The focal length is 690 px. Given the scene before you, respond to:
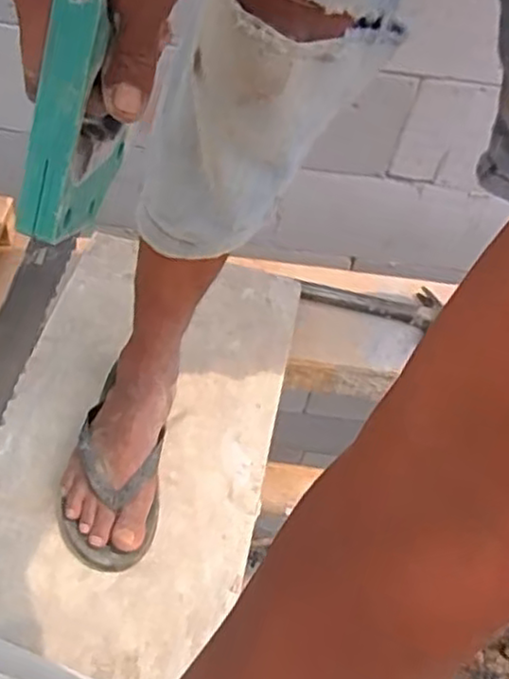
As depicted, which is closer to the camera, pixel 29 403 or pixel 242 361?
pixel 29 403

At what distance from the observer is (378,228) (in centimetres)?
144.9

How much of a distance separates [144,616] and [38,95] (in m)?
0.508

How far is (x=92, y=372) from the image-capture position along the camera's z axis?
828mm

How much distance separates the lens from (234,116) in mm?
502

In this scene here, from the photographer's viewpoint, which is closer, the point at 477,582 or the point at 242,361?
the point at 477,582

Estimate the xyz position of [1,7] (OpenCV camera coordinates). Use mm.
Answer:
(-399, -519, 1074)

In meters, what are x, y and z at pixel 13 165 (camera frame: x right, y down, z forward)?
(-0.456, -0.326, 1.281)

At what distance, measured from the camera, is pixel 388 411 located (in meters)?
0.225

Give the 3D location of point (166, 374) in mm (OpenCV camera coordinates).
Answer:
(-93, 39, 719)

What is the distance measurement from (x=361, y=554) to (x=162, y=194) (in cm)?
43.7

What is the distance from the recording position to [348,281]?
1.114m

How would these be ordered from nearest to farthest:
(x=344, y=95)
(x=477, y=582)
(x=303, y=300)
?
(x=477, y=582) < (x=344, y=95) < (x=303, y=300)

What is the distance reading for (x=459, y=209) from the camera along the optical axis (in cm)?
140.2

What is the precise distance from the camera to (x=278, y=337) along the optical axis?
0.918 metres

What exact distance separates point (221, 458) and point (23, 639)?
281 mm

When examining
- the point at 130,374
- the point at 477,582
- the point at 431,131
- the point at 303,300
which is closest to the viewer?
the point at 477,582

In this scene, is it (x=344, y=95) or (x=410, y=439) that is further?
(x=344, y=95)

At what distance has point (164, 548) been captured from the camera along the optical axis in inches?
27.68

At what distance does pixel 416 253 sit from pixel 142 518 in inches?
38.72

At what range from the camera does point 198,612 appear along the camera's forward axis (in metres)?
0.665

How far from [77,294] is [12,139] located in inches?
20.53

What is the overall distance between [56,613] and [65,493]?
12.0 centimetres
